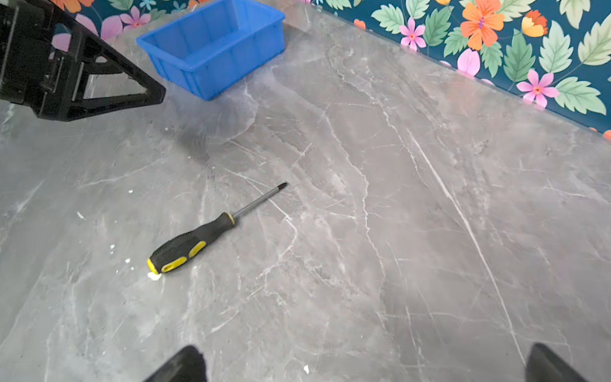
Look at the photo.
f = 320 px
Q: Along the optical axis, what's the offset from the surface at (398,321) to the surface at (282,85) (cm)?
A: 23.6
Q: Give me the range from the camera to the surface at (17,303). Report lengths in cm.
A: 35.4
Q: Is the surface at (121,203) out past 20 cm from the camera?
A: Yes.
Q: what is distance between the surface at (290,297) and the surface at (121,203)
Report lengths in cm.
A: 23.2
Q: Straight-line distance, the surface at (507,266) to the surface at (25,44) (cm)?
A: 44.3
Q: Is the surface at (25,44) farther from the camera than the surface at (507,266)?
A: No.
